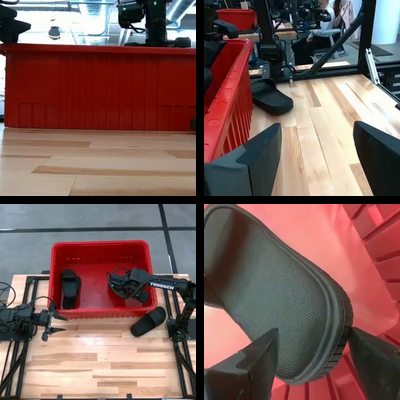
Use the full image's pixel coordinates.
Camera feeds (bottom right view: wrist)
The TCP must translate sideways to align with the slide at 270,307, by 3.6 cm to the left.
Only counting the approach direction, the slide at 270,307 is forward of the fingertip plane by 5.6 cm.
